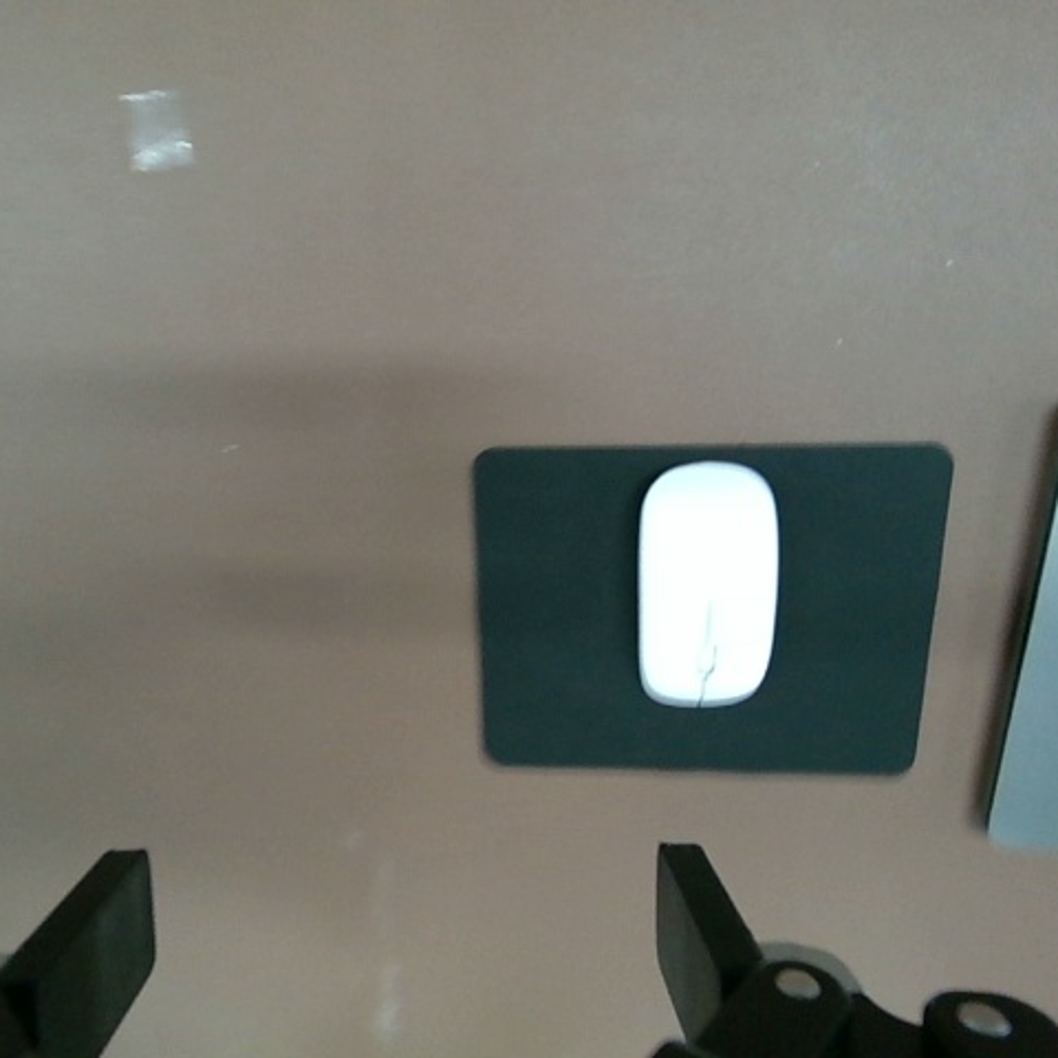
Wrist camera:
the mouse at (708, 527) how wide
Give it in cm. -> 5.9 cm.
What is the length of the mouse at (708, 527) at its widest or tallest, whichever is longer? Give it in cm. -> 11.5 cm.
